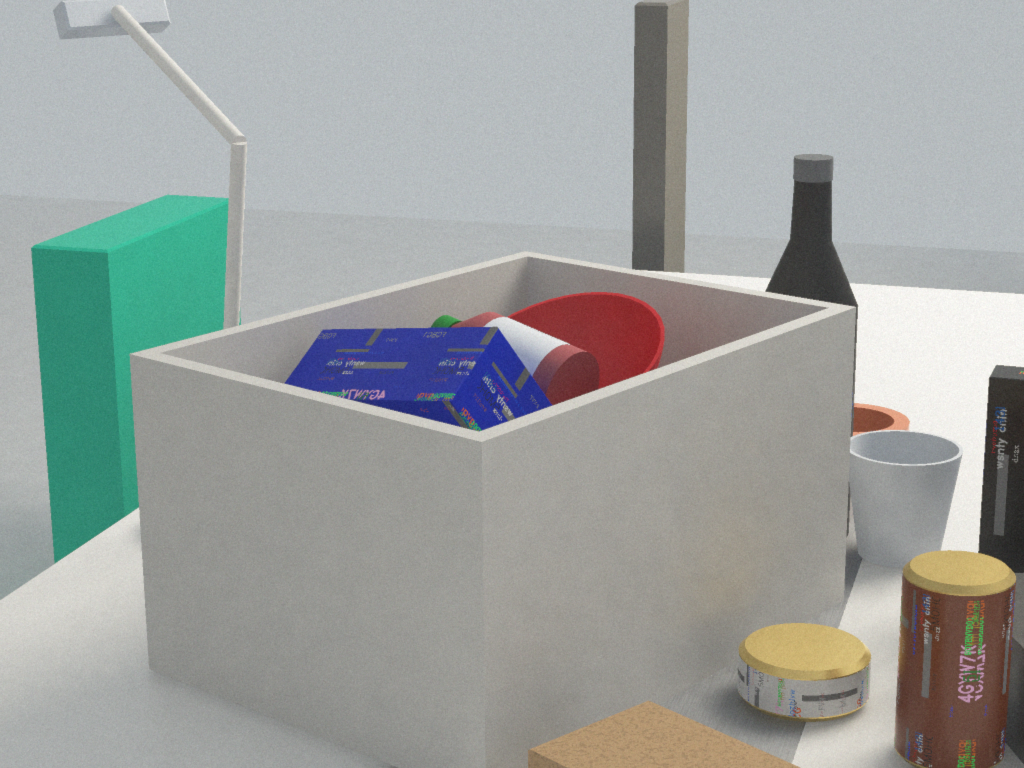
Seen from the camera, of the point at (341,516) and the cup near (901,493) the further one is the cup near (901,493).
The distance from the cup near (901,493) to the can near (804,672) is 0.28 m.
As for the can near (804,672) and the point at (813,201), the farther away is the point at (813,201).
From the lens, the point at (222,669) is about 1.30 m away.
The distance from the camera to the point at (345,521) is 1.19 m.
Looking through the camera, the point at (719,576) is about 1.32 m away.
